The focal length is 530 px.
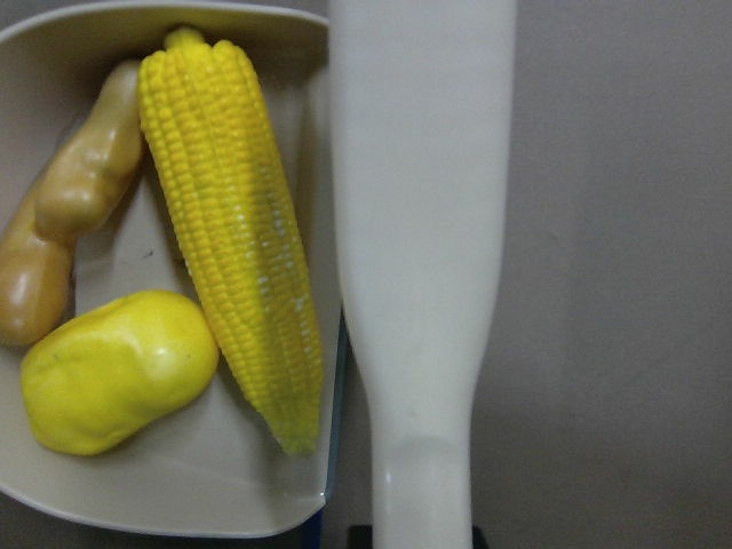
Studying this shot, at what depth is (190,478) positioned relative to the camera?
26.4cm

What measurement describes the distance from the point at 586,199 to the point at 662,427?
12.5 cm

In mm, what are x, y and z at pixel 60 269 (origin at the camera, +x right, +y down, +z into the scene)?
(-138, -2, 238)

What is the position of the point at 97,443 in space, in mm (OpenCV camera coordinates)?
(-120, 76, 234)

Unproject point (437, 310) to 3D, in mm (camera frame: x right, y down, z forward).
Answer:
(15, 8, 110)

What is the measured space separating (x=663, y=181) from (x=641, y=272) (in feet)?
0.149

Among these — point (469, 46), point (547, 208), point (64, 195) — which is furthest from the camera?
point (547, 208)

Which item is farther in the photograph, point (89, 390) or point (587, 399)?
point (587, 399)

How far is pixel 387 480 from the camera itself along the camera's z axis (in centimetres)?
11.4

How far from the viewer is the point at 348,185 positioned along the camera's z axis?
110mm

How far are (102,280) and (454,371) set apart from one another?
8.36 inches

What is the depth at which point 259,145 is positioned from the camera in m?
0.217

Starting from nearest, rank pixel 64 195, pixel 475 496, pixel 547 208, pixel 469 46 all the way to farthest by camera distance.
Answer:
pixel 469 46 → pixel 64 195 → pixel 547 208 → pixel 475 496

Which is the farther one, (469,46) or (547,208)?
(547,208)

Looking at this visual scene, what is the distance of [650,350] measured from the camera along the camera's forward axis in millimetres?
267

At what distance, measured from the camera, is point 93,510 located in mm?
238

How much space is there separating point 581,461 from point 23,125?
317mm

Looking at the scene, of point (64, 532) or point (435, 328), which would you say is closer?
point (435, 328)

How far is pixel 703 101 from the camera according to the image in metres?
0.249

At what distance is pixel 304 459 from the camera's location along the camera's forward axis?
257 millimetres

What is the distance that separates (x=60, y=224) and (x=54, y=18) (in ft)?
0.270

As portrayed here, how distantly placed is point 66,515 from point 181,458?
53mm

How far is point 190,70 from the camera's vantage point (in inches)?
8.11
